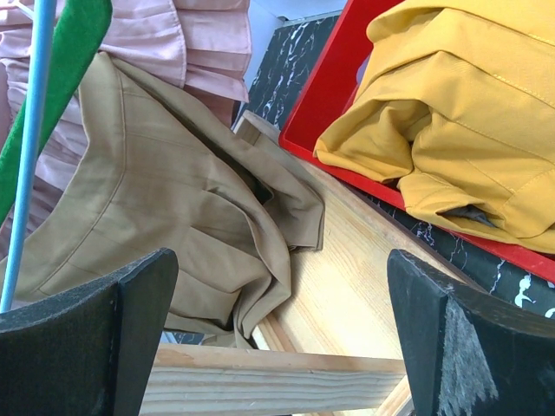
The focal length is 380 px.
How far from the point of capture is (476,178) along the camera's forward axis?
1.061 ft

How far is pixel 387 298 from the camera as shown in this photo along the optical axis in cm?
42.2

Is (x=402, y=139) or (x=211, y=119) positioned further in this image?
(x=211, y=119)

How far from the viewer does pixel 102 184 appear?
0.386 meters

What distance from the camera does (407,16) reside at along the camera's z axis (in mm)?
399

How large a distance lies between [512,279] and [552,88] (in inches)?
6.63

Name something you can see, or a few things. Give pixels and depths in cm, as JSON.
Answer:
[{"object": "yellow skirt", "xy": [521, 113], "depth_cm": 27.2}]

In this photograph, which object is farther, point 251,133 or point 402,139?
point 251,133

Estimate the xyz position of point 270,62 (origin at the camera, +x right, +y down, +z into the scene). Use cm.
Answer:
(-1.5, -31.9, 83.1)

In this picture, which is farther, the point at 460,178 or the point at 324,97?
the point at 324,97

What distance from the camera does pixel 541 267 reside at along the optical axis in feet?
0.813

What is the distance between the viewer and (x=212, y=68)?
447 millimetres

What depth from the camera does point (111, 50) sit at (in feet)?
1.278

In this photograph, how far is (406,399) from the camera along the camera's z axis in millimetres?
319

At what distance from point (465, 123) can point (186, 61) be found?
0.979ft

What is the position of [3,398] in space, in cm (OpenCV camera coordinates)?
(-4.5, 3.2, 6.4)

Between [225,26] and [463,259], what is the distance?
14.39 inches

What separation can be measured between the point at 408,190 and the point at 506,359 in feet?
0.916
